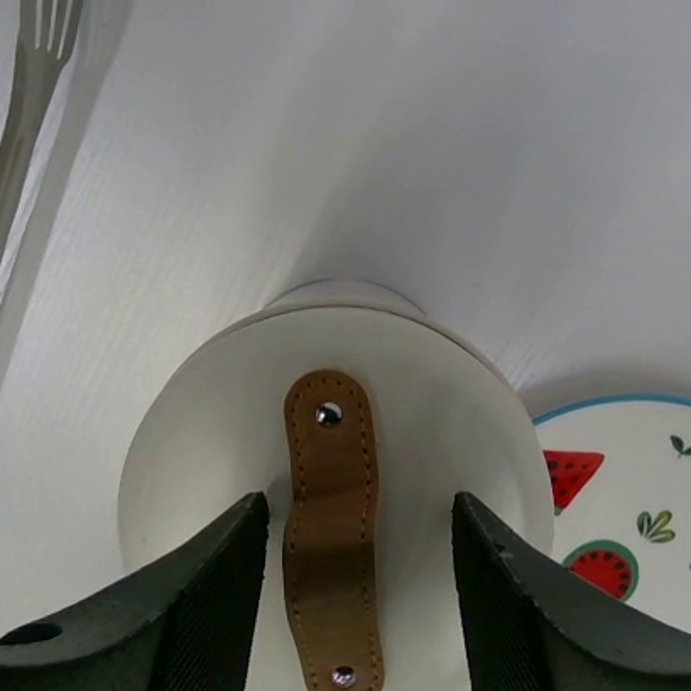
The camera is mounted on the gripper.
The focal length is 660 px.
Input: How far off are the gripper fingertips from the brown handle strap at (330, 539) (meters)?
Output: 0.012 m.
